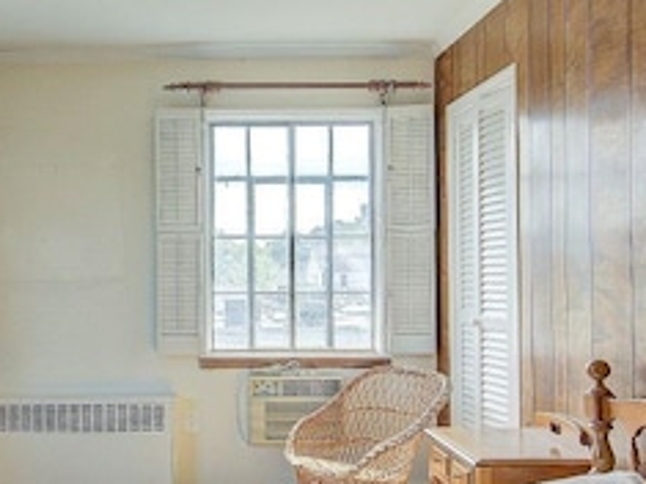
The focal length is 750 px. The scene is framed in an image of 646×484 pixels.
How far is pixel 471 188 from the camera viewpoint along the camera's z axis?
3.87 meters

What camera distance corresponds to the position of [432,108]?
4.41 metres

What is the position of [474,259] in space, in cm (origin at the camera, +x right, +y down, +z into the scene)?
(69, 10, 387)

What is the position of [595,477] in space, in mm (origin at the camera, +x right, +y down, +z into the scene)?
(675, 615, 2093)

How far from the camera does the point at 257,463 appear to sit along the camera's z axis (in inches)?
163

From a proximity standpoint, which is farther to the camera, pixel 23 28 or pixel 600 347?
pixel 23 28

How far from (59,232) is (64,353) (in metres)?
0.69

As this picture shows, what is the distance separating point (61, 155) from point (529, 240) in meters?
2.47

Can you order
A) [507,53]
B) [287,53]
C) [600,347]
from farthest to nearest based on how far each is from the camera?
[287,53], [507,53], [600,347]

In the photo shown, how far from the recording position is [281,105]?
4.30 m

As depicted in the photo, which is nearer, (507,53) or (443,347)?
(507,53)

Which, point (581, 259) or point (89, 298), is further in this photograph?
point (89, 298)

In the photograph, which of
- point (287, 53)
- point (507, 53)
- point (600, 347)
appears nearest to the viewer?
point (600, 347)

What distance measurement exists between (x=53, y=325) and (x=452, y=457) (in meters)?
2.33

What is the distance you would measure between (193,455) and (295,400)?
656 millimetres

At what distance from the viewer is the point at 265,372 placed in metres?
4.14

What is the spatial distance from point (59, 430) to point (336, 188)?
207 cm

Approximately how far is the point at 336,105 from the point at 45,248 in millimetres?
1841

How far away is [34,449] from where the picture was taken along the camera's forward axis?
3.81 meters

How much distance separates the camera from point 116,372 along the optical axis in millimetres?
4067

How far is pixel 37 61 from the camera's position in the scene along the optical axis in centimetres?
405

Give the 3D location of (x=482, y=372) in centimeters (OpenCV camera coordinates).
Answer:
(71, 63, 375)

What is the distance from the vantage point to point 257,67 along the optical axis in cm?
428
